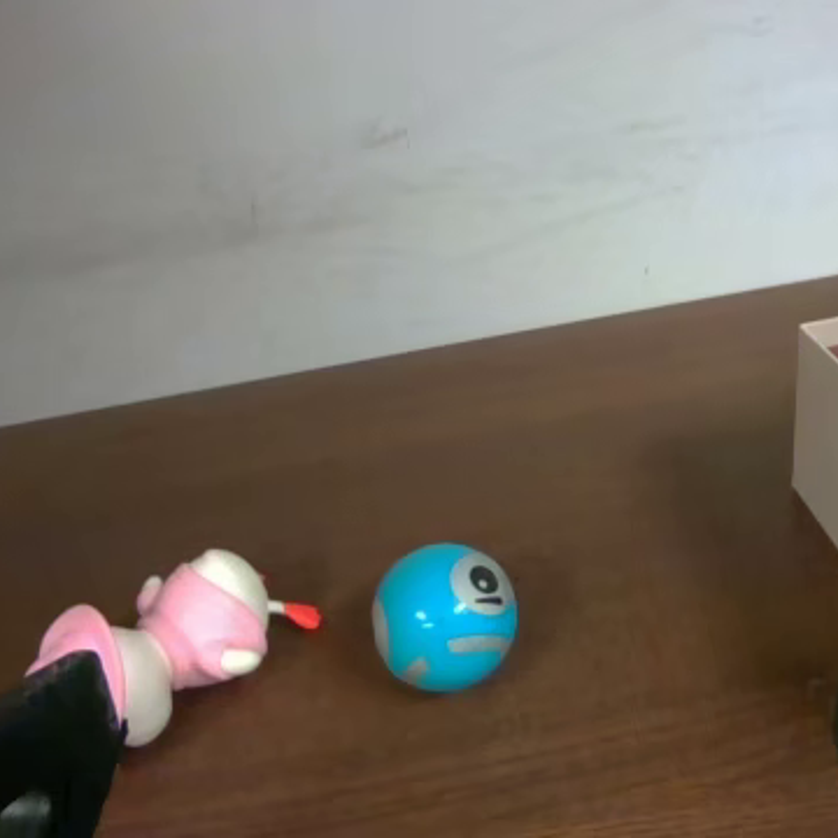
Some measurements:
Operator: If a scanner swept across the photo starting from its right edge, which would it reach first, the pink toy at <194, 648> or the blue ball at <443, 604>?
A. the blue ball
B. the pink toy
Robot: A
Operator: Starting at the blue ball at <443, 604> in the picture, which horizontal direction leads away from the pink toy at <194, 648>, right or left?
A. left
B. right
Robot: B
